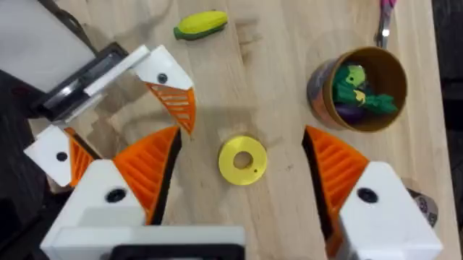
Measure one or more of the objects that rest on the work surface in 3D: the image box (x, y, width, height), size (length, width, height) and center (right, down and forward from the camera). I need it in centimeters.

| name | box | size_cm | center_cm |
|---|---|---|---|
| brown cylindrical container | [307, 47, 100, 85] | [14.2, 13.6, 9.3] | [21.2, -6.9, 46.6] |

